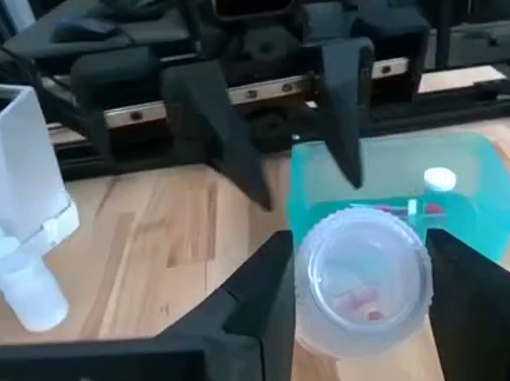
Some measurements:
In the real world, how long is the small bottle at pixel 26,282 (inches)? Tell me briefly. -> Roughly 3.0 inches at its longest.
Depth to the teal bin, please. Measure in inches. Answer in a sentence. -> Its depth is about 13.6 inches.
